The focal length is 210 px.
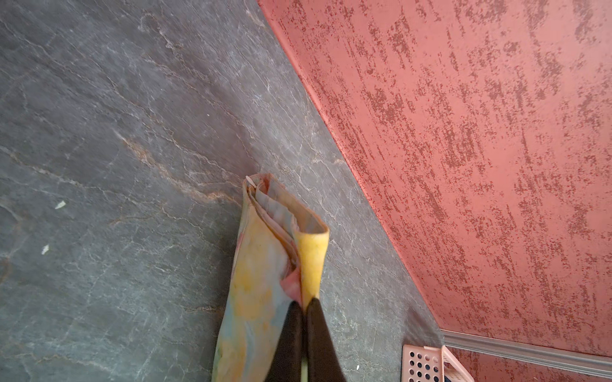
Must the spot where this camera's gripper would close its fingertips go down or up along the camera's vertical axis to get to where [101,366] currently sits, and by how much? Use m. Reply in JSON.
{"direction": "down", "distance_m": 0.069}

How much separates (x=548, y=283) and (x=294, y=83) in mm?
663

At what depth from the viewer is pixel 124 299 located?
6.67 inches

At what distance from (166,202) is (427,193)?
0.47 m

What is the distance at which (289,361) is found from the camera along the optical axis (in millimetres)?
63

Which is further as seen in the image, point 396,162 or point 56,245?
point 396,162

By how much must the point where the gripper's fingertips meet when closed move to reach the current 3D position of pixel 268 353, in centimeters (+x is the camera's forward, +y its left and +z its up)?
(4.6, 2.3, -5.1)

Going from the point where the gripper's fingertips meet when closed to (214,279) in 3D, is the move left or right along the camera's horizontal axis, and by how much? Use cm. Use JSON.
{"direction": "left", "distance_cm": 9.2}

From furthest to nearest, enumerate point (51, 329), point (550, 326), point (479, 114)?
point (550, 326)
point (479, 114)
point (51, 329)

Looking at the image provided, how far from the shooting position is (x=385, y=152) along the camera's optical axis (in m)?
0.45

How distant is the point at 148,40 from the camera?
0.734 feet

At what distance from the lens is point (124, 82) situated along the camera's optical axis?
20.0 centimetres

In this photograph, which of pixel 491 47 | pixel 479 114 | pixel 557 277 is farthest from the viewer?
pixel 557 277

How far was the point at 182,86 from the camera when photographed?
240 millimetres

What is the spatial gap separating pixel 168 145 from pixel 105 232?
0.09 metres

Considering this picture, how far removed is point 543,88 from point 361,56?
0.25 meters

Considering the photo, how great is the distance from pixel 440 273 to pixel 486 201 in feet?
0.85

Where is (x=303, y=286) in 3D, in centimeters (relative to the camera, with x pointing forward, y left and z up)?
(8.8, 0.0, -3.7)

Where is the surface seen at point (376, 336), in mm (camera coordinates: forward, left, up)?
(420, -143, -269)

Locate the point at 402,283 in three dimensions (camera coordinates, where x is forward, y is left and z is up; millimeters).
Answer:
(551, -253, -227)

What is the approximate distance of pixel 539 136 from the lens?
32.3cm

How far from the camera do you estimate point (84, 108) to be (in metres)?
0.18

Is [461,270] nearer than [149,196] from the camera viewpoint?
No

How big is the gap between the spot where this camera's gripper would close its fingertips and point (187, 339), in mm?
164

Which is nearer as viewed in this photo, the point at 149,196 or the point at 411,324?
the point at 149,196

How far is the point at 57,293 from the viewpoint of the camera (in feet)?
0.48

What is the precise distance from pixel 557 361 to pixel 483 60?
2.529ft
